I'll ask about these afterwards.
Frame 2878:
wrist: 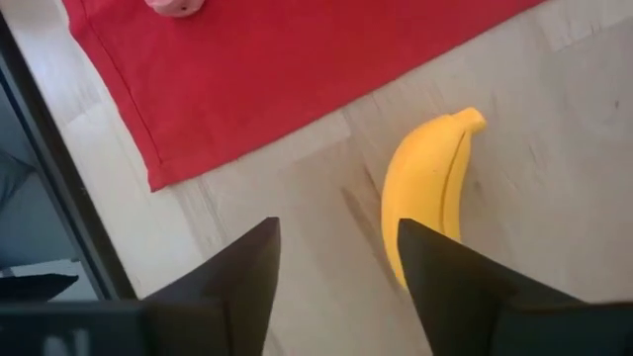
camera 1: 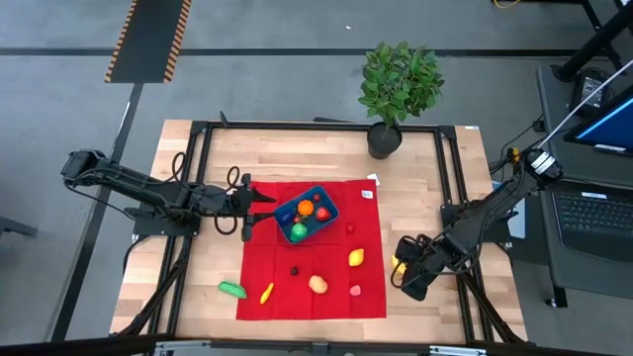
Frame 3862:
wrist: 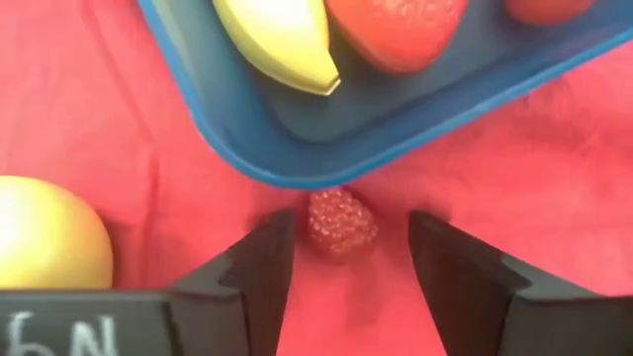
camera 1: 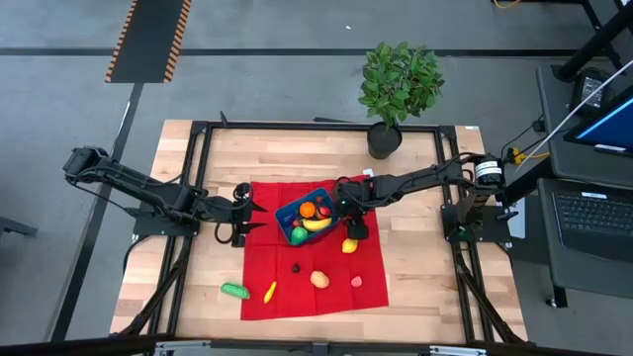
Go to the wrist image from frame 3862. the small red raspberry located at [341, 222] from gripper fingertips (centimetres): 0.4
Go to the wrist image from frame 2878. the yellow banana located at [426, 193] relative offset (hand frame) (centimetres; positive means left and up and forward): (-3.6, 0.2, 2.7)
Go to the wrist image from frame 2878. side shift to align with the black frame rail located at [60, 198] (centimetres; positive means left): 20.0
